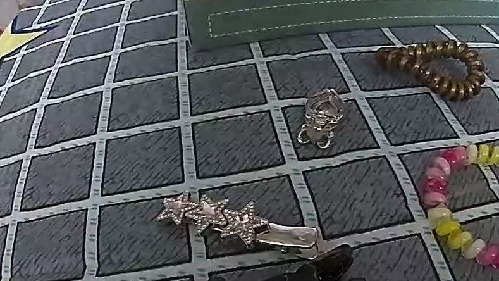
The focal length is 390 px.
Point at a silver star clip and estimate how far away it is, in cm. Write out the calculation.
Pixel: (243, 223)
Edges: (224, 209), (255, 234)
Span in the image = √((255 − 224)² + (234 − 209)²) = 40 px
True span ≈ 1.5 cm
Distance from the camera = focal length × true span ÷ span in the image = 390 × 1.5 ÷ 40 = 14.6 cm
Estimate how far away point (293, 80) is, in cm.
19.7
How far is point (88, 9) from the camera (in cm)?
26.3
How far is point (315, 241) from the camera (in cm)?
14.0
